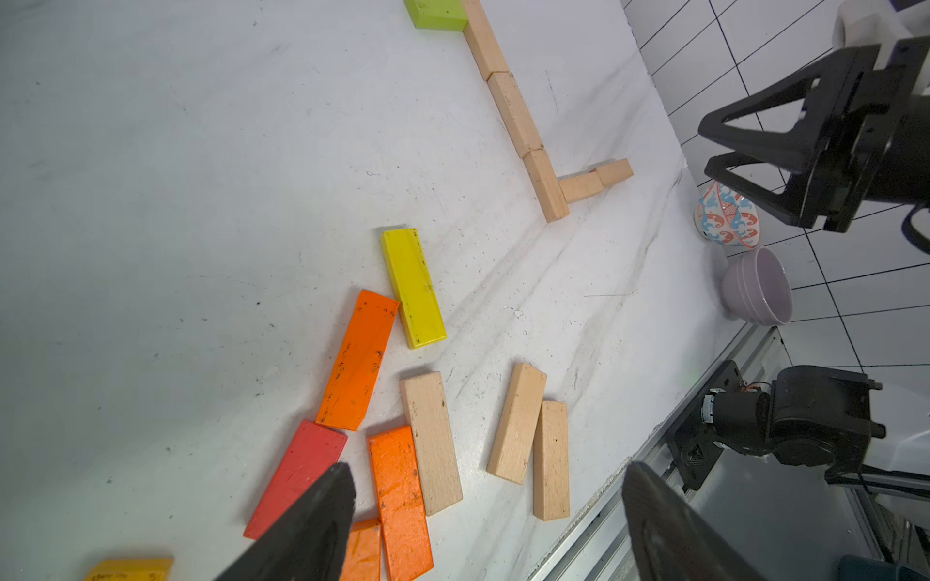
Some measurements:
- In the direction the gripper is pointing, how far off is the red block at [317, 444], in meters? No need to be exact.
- Roughly 0.08m ahead of the tips.
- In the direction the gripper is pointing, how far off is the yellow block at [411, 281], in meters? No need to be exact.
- Roughly 0.17m ahead of the tips.
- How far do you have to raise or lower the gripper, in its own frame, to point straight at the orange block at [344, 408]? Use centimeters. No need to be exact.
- The TCP, moving up or down in the gripper's frame to center on the orange block at [344, 408], needs to go 7cm down.
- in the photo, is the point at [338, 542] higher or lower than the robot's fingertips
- The point at [338, 542] is lower in the photo.
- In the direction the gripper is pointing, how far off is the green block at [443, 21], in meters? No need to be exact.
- Roughly 0.36m ahead of the tips.
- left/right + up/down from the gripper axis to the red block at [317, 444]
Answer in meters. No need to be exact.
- The sideways and vertical offset from the gripper's axis to the red block at [317, 444] is 0.10m to the left and 0.08m down.
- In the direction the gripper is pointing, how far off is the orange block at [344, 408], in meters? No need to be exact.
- Roughly 0.10m ahead of the tips.
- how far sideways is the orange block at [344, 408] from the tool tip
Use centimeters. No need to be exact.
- Roughly 9cm to the left.
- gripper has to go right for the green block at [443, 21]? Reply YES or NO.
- NO
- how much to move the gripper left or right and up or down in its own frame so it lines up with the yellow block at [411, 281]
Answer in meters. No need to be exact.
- The gripper should go 0.05m to the left and 0.02m down.
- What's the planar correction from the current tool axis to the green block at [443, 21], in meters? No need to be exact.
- The in-plane displacement from the gripper axis to the green block at [443, 21] amounts to 0.04m to the left and 0.17m up.
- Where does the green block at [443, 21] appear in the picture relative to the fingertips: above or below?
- The green block at [443, 21] appears above the fingertips in the picture.
